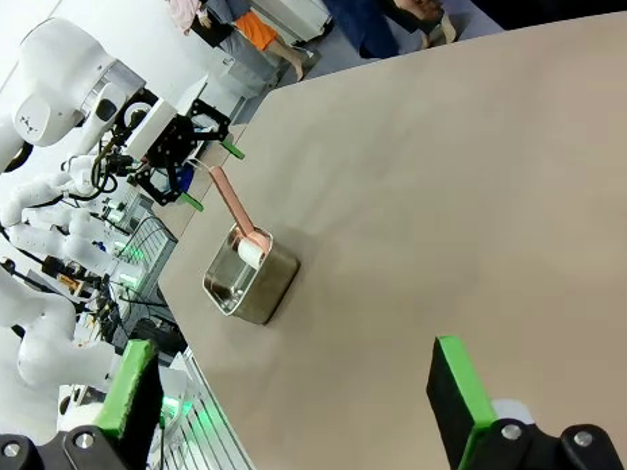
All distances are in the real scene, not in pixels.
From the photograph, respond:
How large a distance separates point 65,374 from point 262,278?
1.963 ft

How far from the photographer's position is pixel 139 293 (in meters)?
2.115

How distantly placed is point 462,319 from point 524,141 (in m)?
0.182

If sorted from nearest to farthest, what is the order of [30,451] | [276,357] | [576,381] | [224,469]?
[30,451] < [576,381] < [276,357] < [224,469]

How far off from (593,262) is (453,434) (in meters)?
0.272

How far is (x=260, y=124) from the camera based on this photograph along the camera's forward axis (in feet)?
3.889

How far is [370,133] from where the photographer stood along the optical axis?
697mm

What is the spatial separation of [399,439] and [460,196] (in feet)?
0.792

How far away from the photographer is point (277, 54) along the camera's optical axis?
164.83 inches

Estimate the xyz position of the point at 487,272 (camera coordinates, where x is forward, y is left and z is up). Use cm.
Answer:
(40.2, -14.9, -3.2)

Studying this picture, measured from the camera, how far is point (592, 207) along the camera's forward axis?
13.42 inches

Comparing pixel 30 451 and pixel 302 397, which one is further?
pixel 302 397

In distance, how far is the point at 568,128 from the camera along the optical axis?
397 millimetres

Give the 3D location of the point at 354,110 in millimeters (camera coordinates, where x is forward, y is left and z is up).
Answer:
(780, -67, 203)

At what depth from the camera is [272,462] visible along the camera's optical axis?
49.7 cm

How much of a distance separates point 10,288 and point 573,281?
3.124 ft

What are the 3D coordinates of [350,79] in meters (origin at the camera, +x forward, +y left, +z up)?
(0.859, -0.068, 0.283)

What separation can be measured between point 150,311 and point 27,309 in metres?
1.299

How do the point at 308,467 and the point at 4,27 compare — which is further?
the point at 4,27

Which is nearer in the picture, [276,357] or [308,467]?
[308,467]

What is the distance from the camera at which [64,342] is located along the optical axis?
92.6 centimetres

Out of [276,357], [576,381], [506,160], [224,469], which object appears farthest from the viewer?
[224,469]

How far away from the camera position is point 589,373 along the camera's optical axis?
0.926ft
